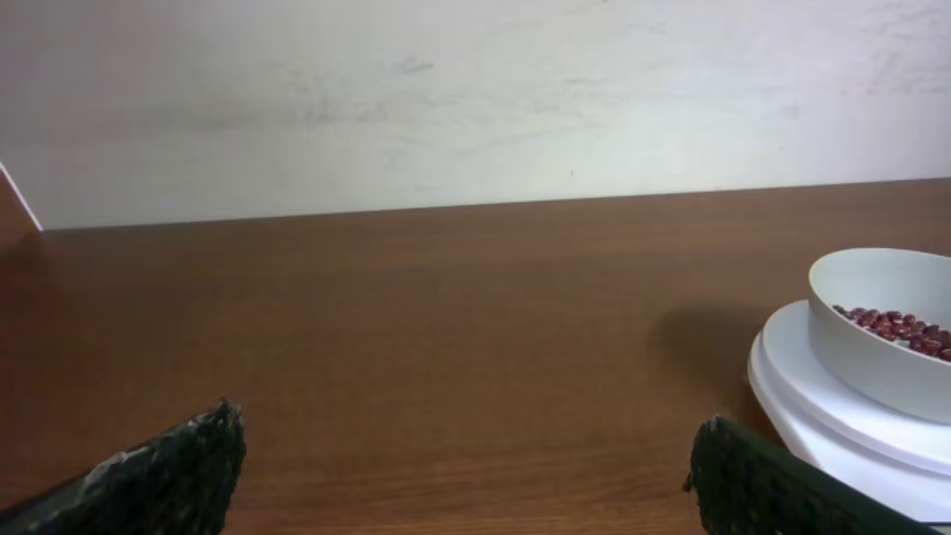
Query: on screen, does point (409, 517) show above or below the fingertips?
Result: below
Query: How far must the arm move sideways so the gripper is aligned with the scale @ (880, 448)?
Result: 209 mm right
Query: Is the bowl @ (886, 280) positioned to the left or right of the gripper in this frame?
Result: right
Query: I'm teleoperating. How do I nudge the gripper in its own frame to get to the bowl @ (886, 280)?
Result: 269 mm right / 73 mm down / 208 mm forward
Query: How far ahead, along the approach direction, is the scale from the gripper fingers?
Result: roughly 110 mm
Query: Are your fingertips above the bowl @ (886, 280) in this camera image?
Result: no
